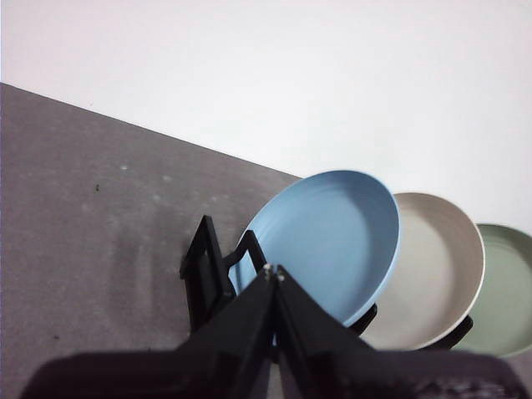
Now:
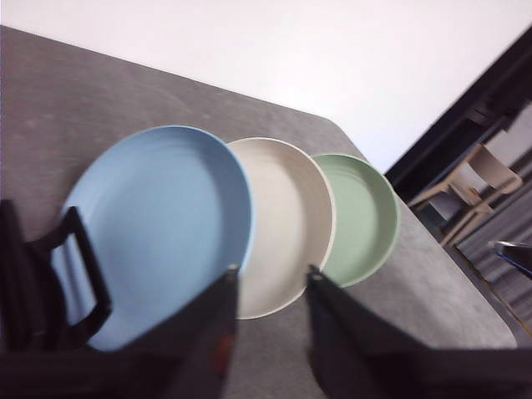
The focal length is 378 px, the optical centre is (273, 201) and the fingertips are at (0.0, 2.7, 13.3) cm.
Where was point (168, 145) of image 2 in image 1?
[325, 189]
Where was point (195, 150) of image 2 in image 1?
[349, 192]
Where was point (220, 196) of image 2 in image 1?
[369, 230]
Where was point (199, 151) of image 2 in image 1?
[352, 192]
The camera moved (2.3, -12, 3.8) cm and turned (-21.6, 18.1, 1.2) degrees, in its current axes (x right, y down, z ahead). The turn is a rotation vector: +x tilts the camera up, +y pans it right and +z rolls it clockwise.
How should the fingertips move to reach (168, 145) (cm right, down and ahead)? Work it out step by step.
Same point in image 1: (325, 189)
Lens distortion: small
Without the rotation = (325, 189) rotated by (21.6, -18.1, -1.2) degrees = (200, 35)
Disparity in y = 35 − 145 = -110 px
Pixels from centre = 35 − 201 = -166 px
Depth = (focal length × move down − pixels from centre × move ahead) / disparity = (378 × (-12) − (-166) × 3.8) / (-110) = (-4536 − (-630.8)) / (-110) = -3905.2 / (-110) = 35.5 cm
Right of the camera = (x − centre x) × depth / focal length = (168 − 273) × 35.5 / 378 = -9.9 cm
Down from the camera = (y − centre y) × depth / focal length = (145 − 201) × 35.5 / 378 = -5.3 cm
From the fingertips = (right, down, depth) − fingertips = (-9.9, -5.3, 35.5) − (0.0, 2.7, 13.3) = (-9.9, -8.0, 22.2) cm
Is that point where the fingertips would close? no
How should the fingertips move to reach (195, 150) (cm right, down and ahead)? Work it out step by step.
Same point in image 1: (349, 192)
Lens distortion: small
Without the rotation = (349, 192) rotated by (21.6, -18.1, -1.2) degrees = (226, 40)
Disparity in y = 40 − 150 = -110 px
Pixels from centre = 40 − 201 = -161 px
Depth = (focal length × move down − pixels from centre × move ahead) / disparity = (378 × (-12) − (-161) × 3.8) / (-110) = (-4536 − (-611.8)) / (-110) = -3924.2 / (-110) = 35.7 cm
Right of the camera = (x − centre x) × depth / focal length = (195 − 273) × 35.7 / 378 = -7.4 cm
Down from the camera = (y − centre y) × depth / focal length = (150 − 201) × 35.7 / 378 = -4.8 cm
From the fingertips = (right, down, depth) − fingertips = (-7.4, -4.8, 35.7) − (0.0, 2.7, 13.3) = (-7.4, -7.5, 22.4) cm
Is that point where the fingertips would close? no
